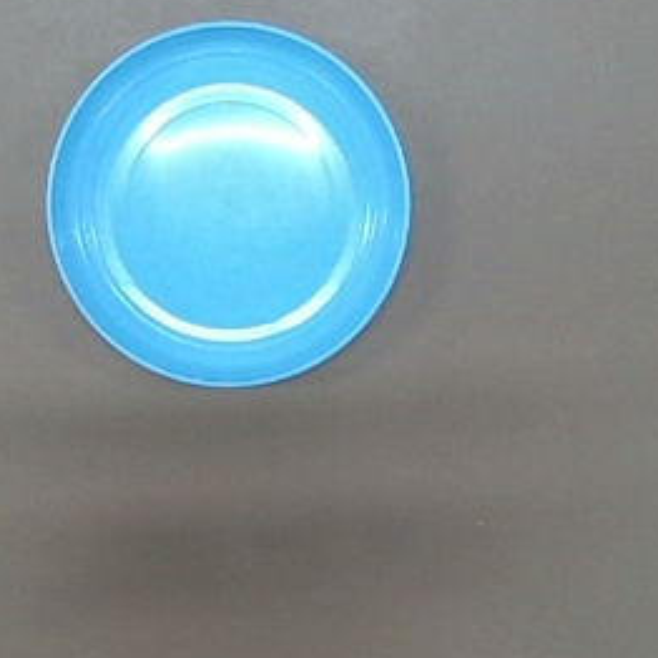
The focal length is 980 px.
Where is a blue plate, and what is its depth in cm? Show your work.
Position in the image: (227, 184)
Edges: (48, 204), (410, 204)
Apparent span = 410 - 48 = 362 px
True span ≈ 19.6 cm
Depth = focal length * true span / apparent span = 980 * 19.6 / 362 = 53.1 cm
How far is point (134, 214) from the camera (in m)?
0.546
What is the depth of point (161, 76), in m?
0.531
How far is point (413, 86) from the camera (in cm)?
53.8
